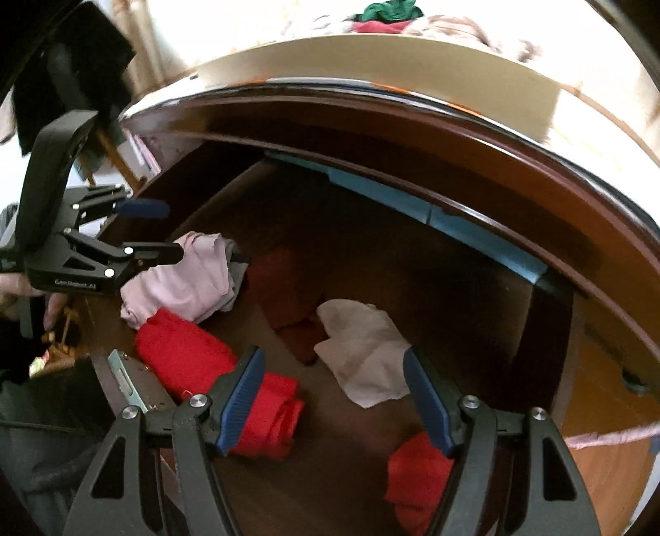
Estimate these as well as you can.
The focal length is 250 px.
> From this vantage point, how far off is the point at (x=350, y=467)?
0.142 m
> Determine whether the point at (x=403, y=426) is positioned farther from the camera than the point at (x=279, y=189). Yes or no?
no
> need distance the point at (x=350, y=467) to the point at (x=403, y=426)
0.048 m
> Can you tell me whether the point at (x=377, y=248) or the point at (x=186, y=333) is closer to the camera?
the point at (x=186, y=333)
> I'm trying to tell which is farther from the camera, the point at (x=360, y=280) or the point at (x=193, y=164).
the point at (x=193, y=164)
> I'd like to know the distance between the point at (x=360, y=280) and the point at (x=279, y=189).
0.174 m
